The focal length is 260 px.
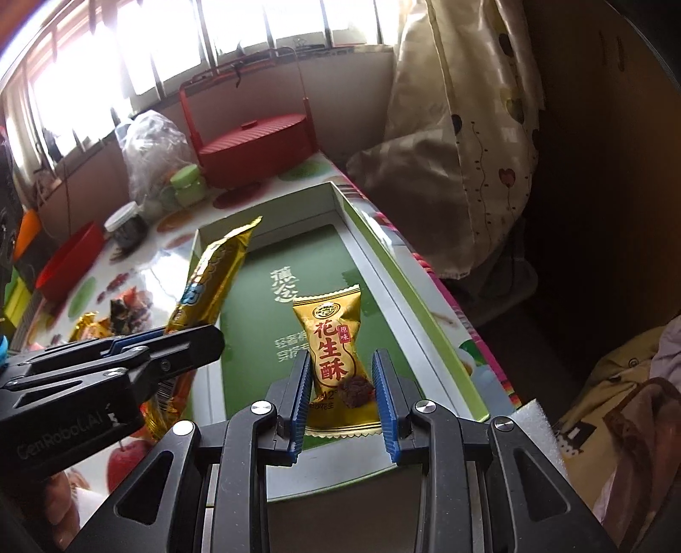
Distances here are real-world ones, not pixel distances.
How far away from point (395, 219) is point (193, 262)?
18.35 inches

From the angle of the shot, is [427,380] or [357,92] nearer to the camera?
[427,380]

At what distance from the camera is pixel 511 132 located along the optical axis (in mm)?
361

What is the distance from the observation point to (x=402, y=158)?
1.645 feet

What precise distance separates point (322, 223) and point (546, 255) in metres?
0.682

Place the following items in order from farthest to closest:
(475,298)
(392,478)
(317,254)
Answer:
(475,298) > (317,254) > (392,478)

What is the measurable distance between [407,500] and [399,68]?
744 millimetres

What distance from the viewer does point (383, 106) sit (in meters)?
0.558

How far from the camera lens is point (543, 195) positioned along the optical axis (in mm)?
484

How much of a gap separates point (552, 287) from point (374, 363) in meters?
0.787

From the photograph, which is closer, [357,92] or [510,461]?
[510,461]

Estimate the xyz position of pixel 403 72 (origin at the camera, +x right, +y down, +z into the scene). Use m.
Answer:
(0.154, -0.522, 0.454)

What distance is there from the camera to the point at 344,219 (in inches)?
10.00

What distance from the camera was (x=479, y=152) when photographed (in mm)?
414

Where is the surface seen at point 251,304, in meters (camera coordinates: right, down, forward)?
(-0.072, 0.013, 0.203)

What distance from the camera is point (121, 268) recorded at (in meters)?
0.301

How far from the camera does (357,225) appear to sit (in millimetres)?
212
